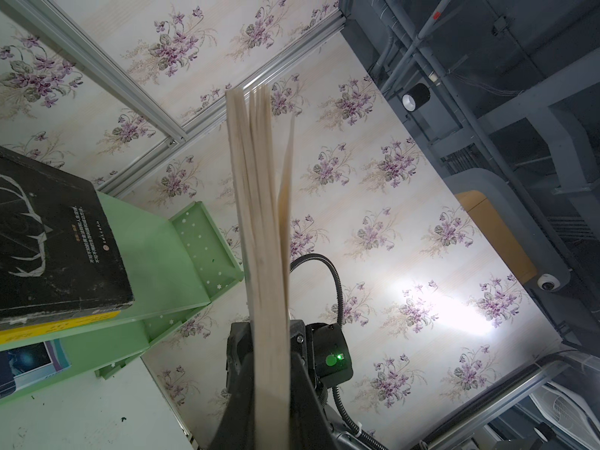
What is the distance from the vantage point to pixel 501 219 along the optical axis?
2.22 metres

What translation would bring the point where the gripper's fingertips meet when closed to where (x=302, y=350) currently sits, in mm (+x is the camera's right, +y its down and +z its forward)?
(12, 80, 189)

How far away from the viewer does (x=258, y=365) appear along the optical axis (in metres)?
0.07

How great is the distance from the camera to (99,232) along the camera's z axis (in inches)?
9.76

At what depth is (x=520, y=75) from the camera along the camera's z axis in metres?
2.42

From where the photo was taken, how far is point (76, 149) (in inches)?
20.01

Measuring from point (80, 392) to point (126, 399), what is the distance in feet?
0.34

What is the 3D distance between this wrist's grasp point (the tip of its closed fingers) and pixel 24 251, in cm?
21.0

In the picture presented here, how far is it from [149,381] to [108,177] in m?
0.51

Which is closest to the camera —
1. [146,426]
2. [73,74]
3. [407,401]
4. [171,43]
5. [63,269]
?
[63,269]

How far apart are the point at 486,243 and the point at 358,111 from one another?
0.50 meters

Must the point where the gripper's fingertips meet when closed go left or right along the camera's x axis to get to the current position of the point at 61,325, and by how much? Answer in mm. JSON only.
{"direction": "left", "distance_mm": 183}

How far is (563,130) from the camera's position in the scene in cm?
182.4

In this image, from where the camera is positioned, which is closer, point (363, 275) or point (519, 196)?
point (363, 275)

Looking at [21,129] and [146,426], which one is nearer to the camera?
[21,129]

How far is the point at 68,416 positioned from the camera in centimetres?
39.6

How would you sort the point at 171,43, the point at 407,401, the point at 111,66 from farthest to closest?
the point at 407,401 → the point at 171,43 → the point at 111,66

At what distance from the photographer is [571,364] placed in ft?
2.36

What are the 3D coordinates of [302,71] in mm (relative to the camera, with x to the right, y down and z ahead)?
(4, -424, 746)

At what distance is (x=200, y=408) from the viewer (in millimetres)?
708

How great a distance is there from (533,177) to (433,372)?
2317mm

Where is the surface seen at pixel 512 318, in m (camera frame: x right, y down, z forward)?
(0.575, 0.240, 0.768)

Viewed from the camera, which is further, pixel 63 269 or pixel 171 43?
pixel 171 43

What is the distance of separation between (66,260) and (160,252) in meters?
0.23

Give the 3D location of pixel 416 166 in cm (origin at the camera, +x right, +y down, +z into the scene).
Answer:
(33.0, -15.9, 77.2)

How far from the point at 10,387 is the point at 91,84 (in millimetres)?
454

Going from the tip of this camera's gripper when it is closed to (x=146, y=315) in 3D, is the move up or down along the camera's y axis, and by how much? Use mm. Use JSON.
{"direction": "down", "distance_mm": 59}
